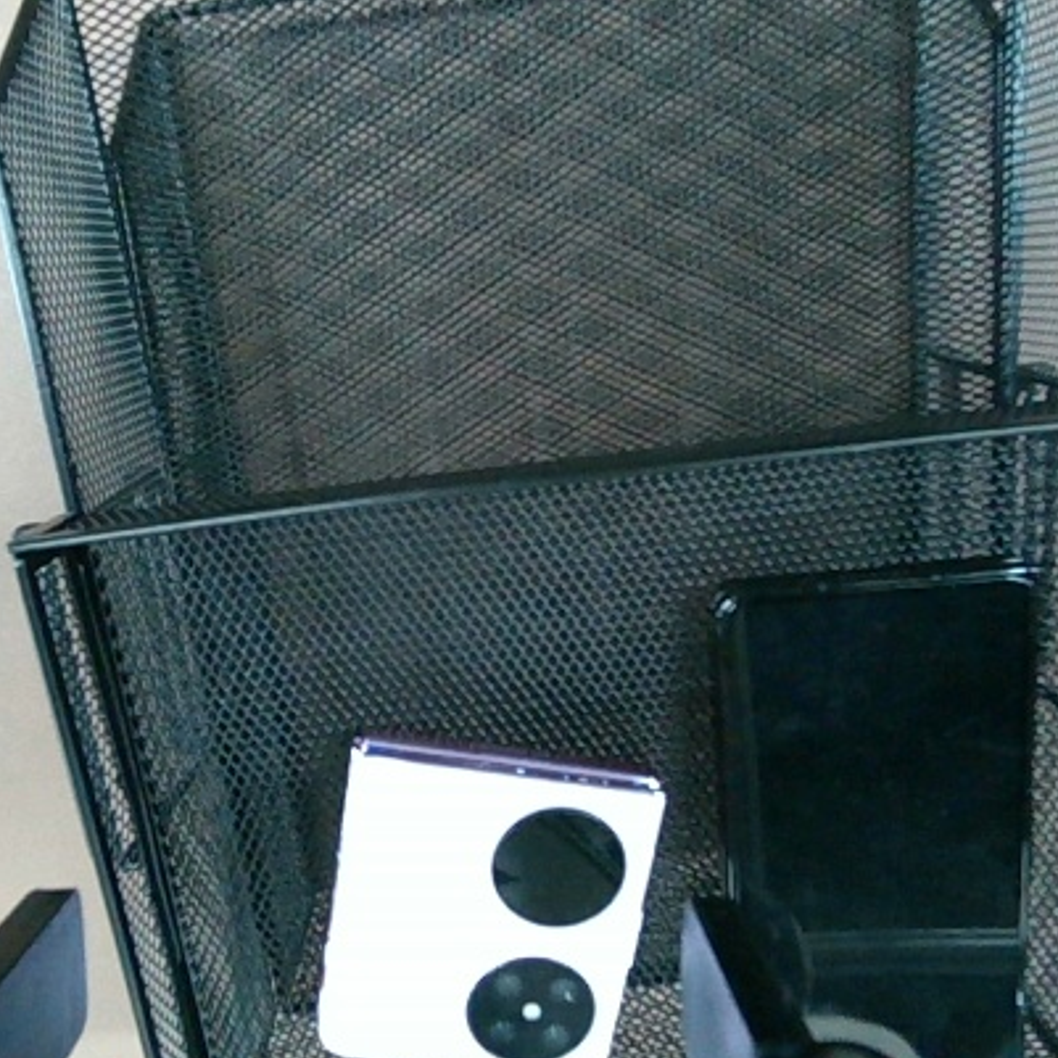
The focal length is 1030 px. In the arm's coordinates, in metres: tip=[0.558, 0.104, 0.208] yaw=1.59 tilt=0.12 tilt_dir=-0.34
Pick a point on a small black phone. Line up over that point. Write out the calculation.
Small black phone: at (871, 689)
Where the gripper would land: (450, 580)
Gap right in the picture: about 0.104 m
Gap up in the picture: about 0.009 m (as if seen from straight overhead; perspective puts the point's pixel below the landing spot)
Picture right, in the arm's axes = (cos(yaw), sin(yaw)) = (cos(1.59), sin(1.59)) = (-0.019, 1.000)
Picture up, in the arm's axes = (-sin(yaw), cos(yaw)) = (-1.000, -0.019)
Move = gap right * picture right + gap up * picture up = 0.104 * (-0.019, 1.000) + 0.009 * (-1.000, -0.019) = (-0.011, 0.104) m
Target = tip + move = (0.558, 0.104) + (-0.011, 0.104) = (0.547, 0.208) m
Distance to move = sqrt((-0.011)^2 + 0.104^2) = 0.105 m
Lined up before the move (within 0.02 m)? 0.105 >= 0.02, so no
